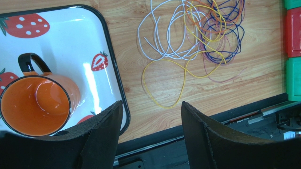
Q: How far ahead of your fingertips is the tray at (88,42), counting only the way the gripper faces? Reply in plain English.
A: The along-axis distance from the fingertips to the tray at (88,42) works out to 6.8 in.
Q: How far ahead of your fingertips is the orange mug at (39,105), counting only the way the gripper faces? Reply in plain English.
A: The along-axis distance from the fingertips to the orange mug at (39,105) works out to 2.6 in.
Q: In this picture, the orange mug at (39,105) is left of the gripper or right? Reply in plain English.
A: With the gripper as reference, the orange mug at (39,105) sits to the left.
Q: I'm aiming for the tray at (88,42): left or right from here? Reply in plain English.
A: Relative to my fingers, the tray at (88,42) is on my left.
